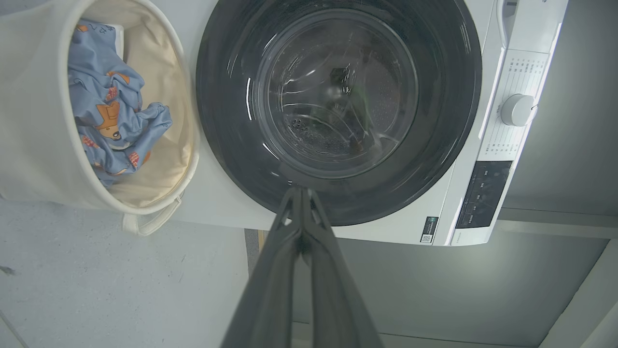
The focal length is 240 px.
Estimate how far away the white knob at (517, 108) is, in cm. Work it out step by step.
Physical size ≈ 5.8 cm
Endpoints: (517, 94), (517, 126)
Apparent size = 126 − 94 = 32 px
Distance from the camera = focal length × physical size / apparent size = 240 × 5.8 / 32 = 43.5 cm
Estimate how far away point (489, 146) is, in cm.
44.5
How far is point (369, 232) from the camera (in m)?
0.56
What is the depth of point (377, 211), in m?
0.49
